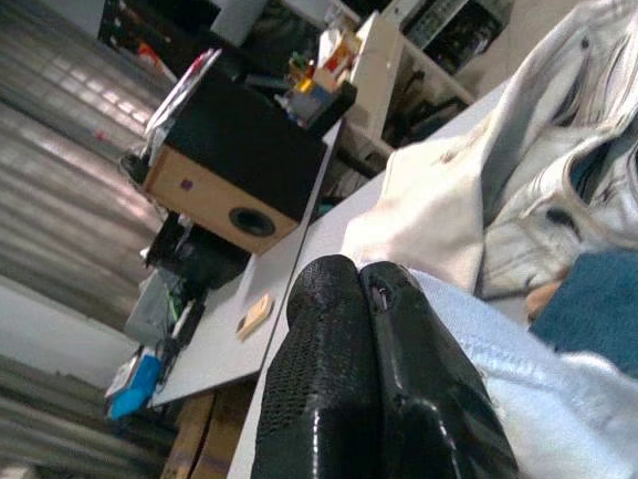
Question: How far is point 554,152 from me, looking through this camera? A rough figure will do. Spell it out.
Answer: Thirteen inches.

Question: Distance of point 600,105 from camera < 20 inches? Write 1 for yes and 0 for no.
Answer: 1

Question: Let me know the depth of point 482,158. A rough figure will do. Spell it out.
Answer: Fourteen inches.

